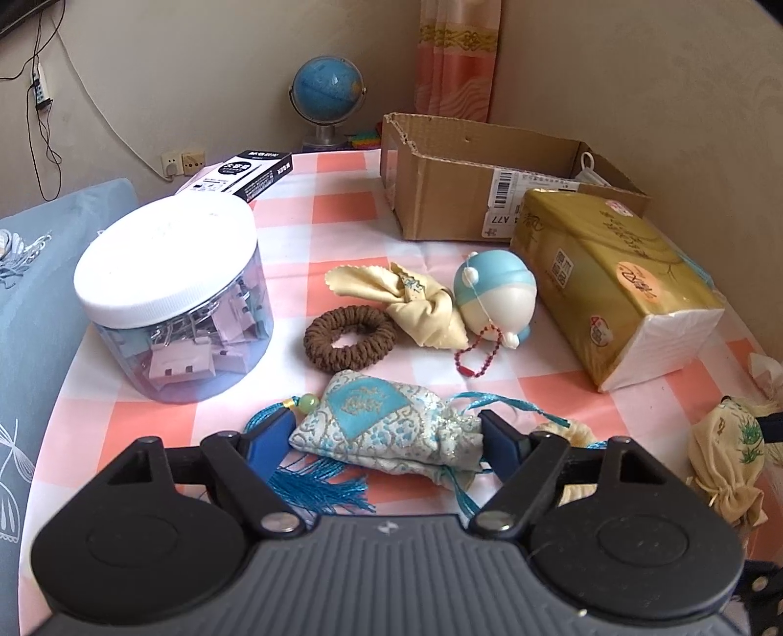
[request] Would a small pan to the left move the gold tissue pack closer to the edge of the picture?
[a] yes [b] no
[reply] [a]
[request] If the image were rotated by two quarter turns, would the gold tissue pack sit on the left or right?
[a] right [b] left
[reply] [b]
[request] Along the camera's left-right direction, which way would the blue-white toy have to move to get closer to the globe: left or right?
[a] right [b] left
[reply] [b]
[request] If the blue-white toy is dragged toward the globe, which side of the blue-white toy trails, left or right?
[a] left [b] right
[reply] [b]
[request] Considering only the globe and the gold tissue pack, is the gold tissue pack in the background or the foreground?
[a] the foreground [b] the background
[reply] [a]
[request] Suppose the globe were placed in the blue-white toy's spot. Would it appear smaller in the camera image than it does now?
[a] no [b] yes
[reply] [a]
